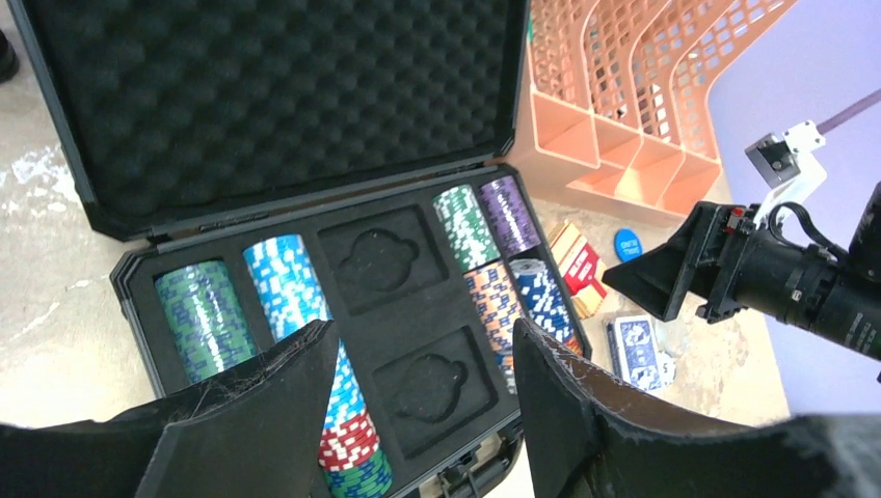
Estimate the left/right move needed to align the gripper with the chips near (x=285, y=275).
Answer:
Best guess: 95 mm left.
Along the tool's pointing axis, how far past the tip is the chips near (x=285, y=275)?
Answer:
99 mm forward.
